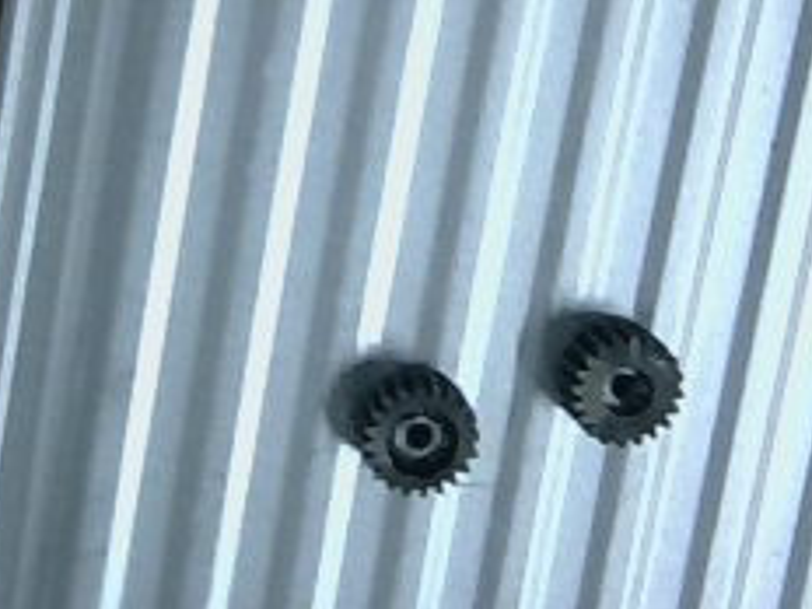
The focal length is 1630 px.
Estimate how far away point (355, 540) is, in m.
0.305
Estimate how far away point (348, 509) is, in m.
0.305
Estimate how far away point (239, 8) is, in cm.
28.9
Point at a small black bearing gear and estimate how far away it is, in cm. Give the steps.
Position in the image: (614, 369)
Opposite edges: (619, 316), (619, 442)
Span in pixels = 442 - 316 = 126 px
Physical span: about 2.3 cm
Distance from the camera = focal length * physical span / span in pixels = 1630 * 2.3 / 126 = 29.8 cm
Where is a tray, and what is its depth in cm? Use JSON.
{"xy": [418, 54], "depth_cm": 29.4}
